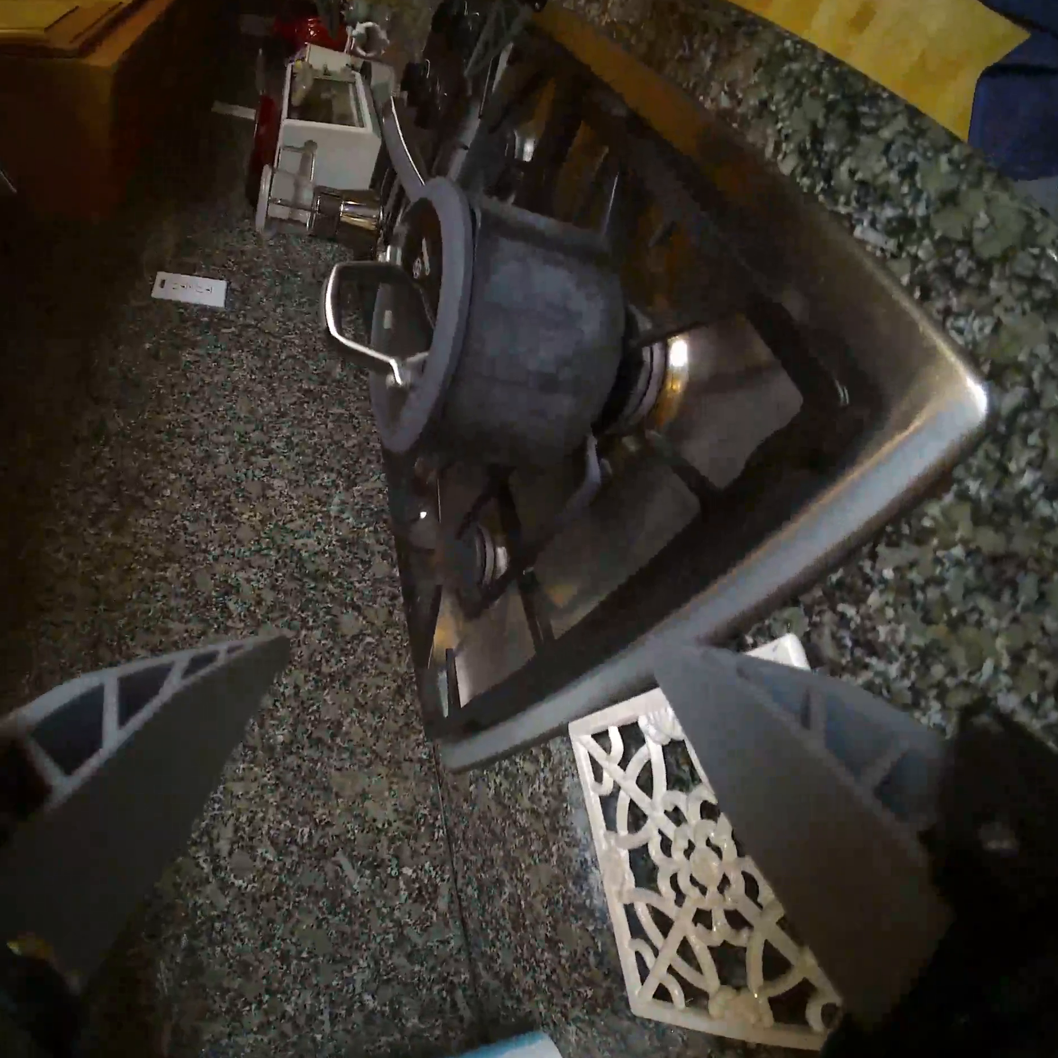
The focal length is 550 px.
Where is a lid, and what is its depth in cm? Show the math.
Position in the image: (435, 229)
Opposite edges: (397, 453), (443, 177)
Apparent size = √((443 - 397)² + (453 - 177)²) = 280 px
Real size ≈ 14.6 cm
Distance = focal length · real size / apparent size = 550 · 14.6 / 280 = 28.7 cm
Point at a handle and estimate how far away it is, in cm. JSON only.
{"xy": [404, 370], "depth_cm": 28.5}
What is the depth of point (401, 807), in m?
0.537
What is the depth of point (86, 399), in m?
0.668
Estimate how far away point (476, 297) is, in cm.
24.6
